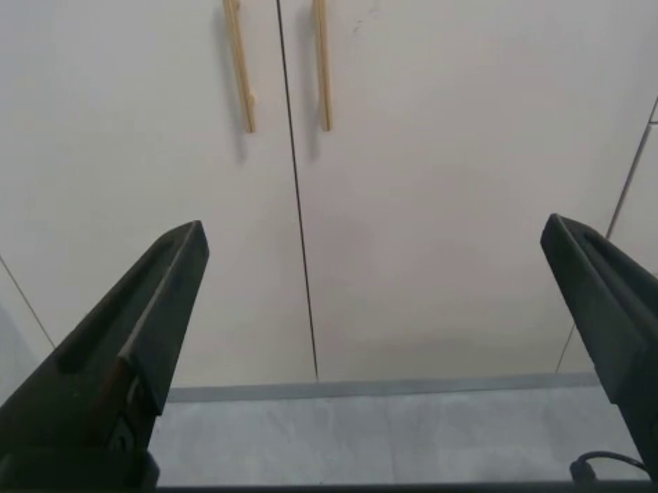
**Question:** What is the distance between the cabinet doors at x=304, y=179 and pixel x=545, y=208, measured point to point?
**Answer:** Approximately 12.1 in

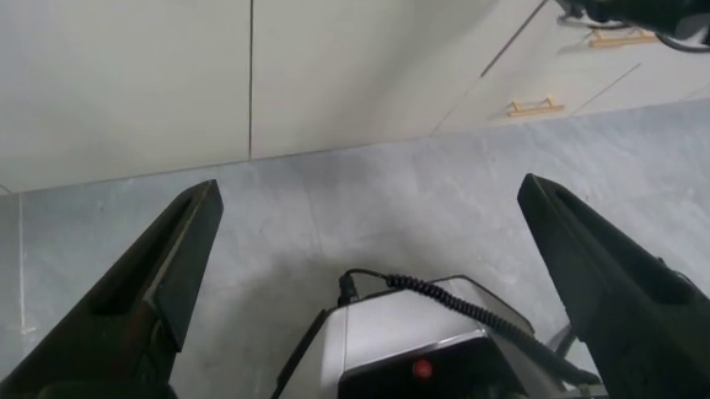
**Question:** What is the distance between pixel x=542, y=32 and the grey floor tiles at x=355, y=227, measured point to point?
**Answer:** Approximately 20.2 in

